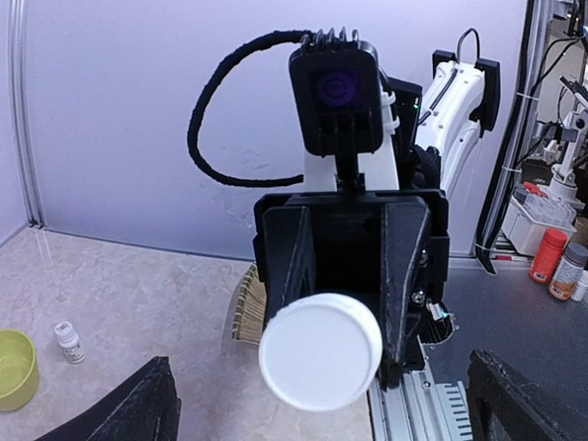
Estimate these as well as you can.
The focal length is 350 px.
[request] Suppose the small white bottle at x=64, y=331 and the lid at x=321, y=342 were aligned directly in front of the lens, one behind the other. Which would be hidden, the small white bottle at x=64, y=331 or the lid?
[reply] the small white bottle
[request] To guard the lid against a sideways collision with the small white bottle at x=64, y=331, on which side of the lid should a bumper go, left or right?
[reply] left
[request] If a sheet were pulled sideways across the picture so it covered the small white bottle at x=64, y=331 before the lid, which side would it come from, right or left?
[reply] left
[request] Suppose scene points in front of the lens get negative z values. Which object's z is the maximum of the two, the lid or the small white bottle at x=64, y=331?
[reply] the lid
